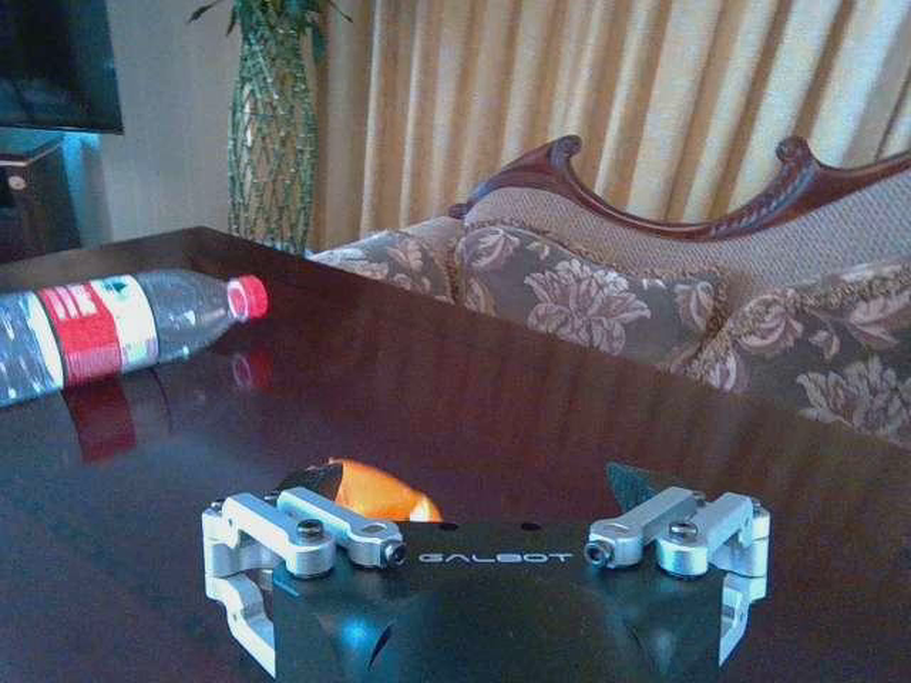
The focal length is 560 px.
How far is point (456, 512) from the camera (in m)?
0.292
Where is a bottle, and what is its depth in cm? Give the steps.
Location: (67, 335)
Edges: (115, 277), (138, 368)
Apparent size = sqrt((138 - 115)^2 + (368 - 277)^2) = 94 px
Real size ≈ 6.1 cm
Depth = focal length * real size / apparent size = 560 * 6.1 / 94 = 36.3 cm
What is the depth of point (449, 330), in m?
0.494
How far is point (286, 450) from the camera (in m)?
0.323
